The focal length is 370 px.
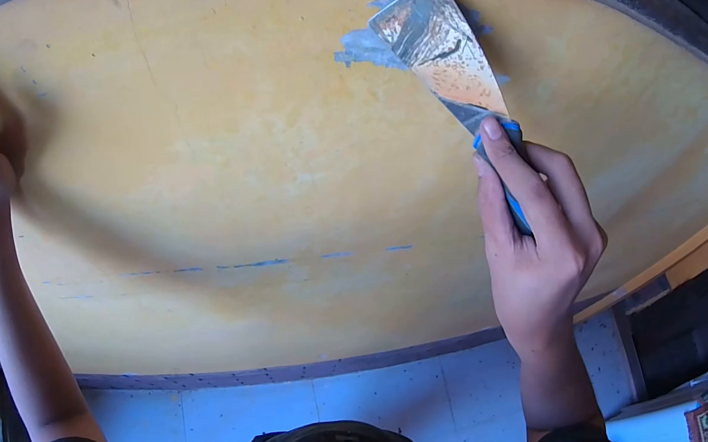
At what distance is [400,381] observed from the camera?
4.940ft

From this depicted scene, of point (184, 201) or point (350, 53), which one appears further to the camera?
point (184, 201)

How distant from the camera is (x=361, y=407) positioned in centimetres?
144.3

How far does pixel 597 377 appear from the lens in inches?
58.91

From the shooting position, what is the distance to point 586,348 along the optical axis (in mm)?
1602

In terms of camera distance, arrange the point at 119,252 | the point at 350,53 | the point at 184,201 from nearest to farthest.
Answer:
the point at 350,53 < the point at 184,201 < the point at 119,252

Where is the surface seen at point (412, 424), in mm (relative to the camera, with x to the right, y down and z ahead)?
(260, 884, 1416)

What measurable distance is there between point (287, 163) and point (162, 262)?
8.78 inches

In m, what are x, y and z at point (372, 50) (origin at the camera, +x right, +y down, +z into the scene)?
(0.012, -0.103, 0.206)

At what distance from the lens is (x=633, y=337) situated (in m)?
1.615

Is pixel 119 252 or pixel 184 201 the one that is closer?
pixel 184 201

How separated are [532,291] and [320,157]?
18.4cm

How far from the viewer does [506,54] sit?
219 millimetres

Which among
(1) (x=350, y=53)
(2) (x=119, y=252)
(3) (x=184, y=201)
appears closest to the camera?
(1) (x=350, y=53)

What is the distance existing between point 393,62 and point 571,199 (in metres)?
0.137

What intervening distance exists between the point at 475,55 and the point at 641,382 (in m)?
2.246

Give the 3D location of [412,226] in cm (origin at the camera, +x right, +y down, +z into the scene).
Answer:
(6.7, 0.6, 41.6)

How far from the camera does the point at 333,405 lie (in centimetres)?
143.0

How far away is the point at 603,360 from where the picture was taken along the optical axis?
155.7 centimetres

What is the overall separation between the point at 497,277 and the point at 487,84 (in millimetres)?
122

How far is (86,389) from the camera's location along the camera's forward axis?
128.9 cm

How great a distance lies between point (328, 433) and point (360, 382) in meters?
1.114
